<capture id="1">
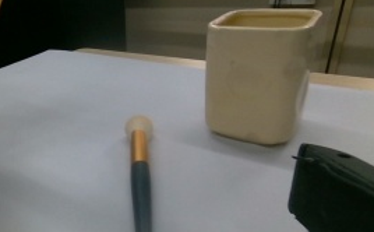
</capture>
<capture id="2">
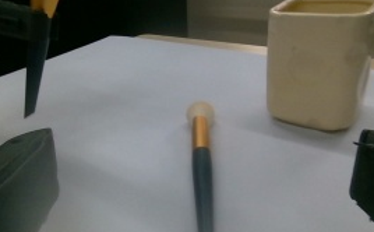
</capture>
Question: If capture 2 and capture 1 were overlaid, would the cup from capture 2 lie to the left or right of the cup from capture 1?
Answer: right

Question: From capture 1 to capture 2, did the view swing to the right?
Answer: no

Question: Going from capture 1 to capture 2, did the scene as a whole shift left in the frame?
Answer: no

